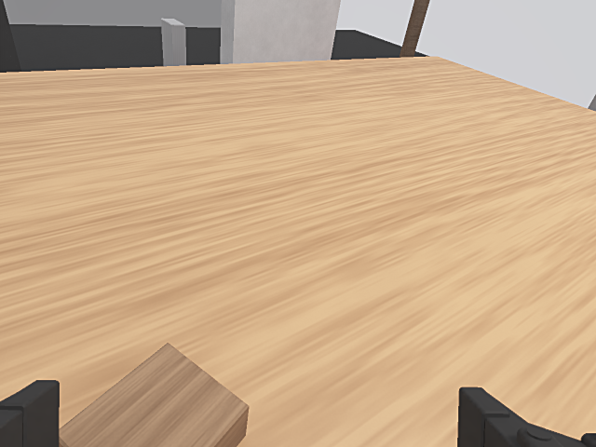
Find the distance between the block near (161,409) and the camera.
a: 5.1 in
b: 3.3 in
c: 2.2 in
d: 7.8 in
a
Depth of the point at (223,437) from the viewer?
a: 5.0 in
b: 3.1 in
a
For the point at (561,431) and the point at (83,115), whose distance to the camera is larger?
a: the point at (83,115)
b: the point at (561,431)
a
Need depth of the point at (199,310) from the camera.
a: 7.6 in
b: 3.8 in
a
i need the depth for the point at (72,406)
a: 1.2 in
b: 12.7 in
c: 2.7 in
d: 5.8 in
d
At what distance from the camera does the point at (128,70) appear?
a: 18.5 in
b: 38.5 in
a
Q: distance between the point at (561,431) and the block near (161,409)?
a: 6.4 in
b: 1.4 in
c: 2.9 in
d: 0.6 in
a
